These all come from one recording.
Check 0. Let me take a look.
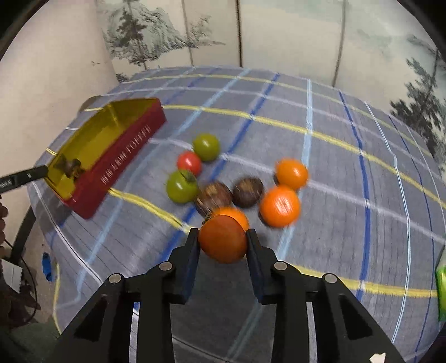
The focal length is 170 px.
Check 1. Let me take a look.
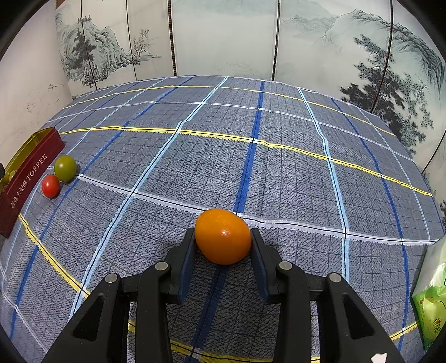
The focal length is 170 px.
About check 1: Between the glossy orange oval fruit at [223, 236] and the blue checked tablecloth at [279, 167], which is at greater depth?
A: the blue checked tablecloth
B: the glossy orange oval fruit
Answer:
A
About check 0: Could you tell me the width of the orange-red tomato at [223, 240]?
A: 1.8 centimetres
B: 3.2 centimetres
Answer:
B
